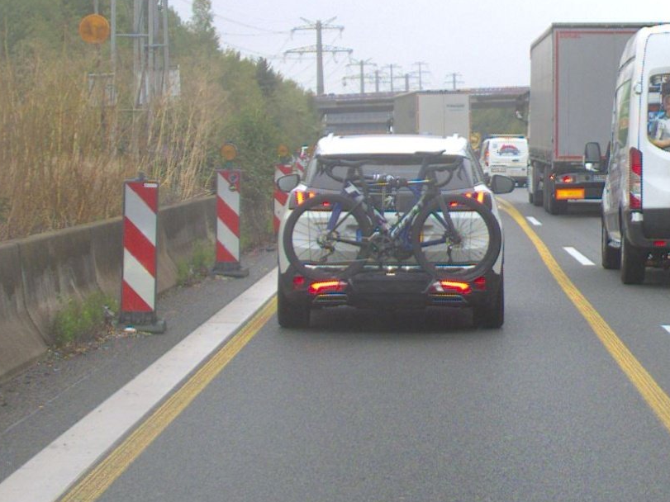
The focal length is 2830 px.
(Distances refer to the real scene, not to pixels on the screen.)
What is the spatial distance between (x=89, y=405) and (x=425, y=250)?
18.3 feet

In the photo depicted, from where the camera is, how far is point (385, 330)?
2097cm

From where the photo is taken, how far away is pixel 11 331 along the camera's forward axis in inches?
700

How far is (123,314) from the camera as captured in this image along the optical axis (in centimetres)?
2165

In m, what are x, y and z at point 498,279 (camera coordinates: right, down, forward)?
(1.24, 0.21, 21.52)

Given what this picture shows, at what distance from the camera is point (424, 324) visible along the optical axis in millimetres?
21097

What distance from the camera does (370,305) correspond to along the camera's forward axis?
21.1m

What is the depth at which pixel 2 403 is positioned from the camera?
15964mm

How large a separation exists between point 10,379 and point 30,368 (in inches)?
36.0

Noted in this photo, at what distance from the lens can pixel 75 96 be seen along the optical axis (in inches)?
1085

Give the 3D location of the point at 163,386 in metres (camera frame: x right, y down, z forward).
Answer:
(-1.05, 0.83, 17.46)

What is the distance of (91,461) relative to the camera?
1342 centimetres

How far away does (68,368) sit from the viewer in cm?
1866

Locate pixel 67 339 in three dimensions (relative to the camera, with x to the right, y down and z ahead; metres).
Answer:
(-1.82, 0.60, 19.41)
